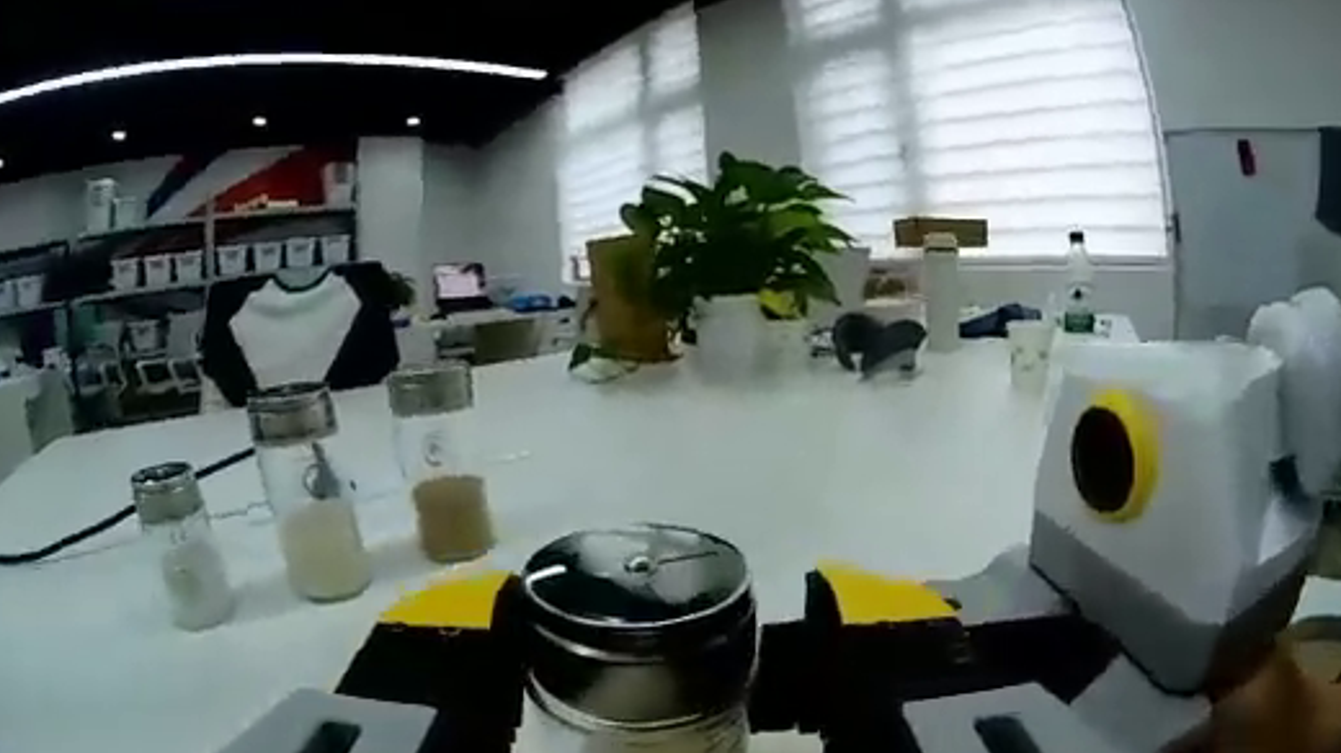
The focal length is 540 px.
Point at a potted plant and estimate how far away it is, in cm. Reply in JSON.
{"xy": [741, 241], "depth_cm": 83.1}
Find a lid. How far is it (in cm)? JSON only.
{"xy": [421, 388], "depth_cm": 29.4}
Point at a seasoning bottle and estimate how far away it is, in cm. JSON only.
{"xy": [295, 419], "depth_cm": 23.5}
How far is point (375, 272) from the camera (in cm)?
103.5
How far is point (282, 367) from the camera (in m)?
0.908
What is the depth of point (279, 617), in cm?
21.7
